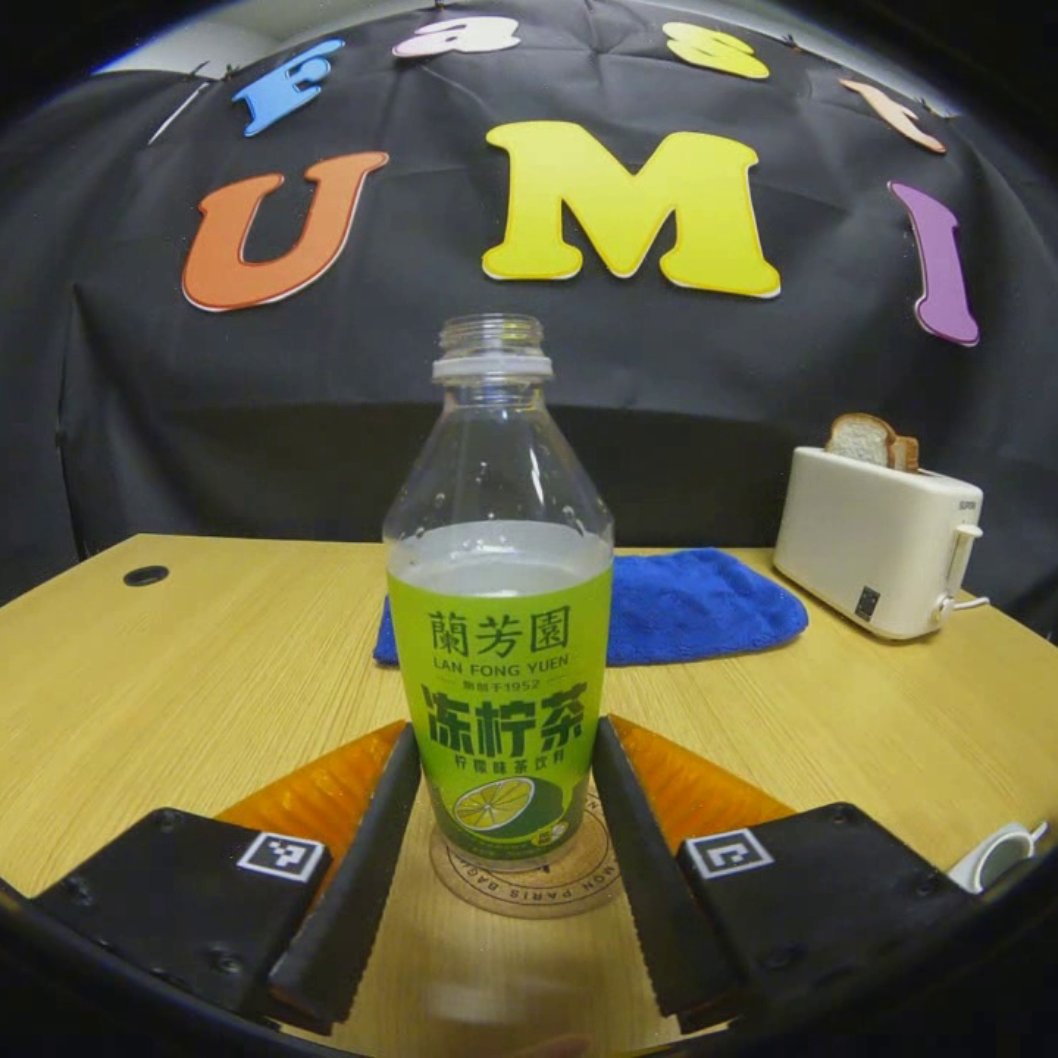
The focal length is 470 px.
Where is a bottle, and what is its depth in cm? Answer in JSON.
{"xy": [498, 523], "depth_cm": 9.4}
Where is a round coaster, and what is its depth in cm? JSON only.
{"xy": [557, 891], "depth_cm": 11.7}
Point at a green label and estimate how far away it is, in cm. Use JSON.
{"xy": [498, 656], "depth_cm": 9.4}
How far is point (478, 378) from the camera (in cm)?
9.7
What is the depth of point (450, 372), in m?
0.098
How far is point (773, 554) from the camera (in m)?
0.481
